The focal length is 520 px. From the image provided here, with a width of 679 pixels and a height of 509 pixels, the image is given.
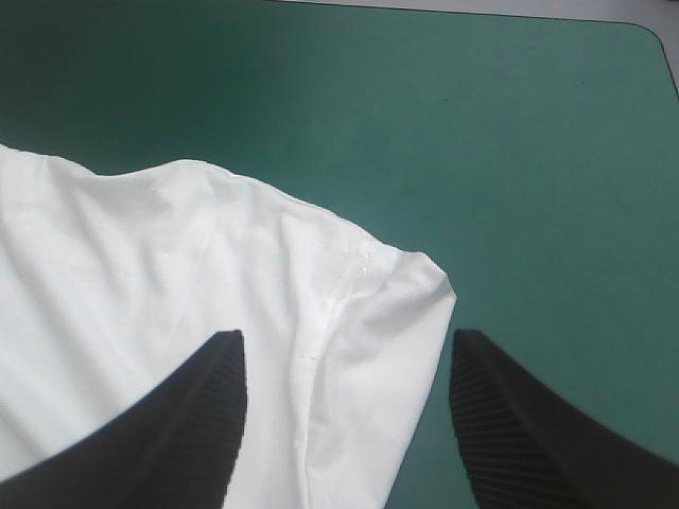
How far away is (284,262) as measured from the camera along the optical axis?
0.42 m

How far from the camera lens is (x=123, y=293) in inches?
15.44

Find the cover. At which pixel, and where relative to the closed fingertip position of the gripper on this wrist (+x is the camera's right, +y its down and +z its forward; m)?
(244,286), offset (-0.073, 0.012, 0.281)

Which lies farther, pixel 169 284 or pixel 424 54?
pixel 424 54

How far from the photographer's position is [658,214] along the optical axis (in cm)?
44.6

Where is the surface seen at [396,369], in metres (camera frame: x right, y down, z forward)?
(0.040, 0.096, 0.362)

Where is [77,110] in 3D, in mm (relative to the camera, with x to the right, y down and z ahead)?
(-256, -117, 519)

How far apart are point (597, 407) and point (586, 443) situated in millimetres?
328

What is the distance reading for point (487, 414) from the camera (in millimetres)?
96

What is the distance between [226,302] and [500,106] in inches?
12.78

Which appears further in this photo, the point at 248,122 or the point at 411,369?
the point at 248,122

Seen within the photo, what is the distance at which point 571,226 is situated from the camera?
439mm

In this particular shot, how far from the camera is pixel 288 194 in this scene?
459mm

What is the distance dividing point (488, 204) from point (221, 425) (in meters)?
0.39

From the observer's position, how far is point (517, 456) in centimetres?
8.2

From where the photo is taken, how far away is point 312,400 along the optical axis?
13.56 inches

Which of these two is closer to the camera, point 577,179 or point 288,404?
point 288,404

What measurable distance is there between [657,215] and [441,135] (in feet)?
0.64
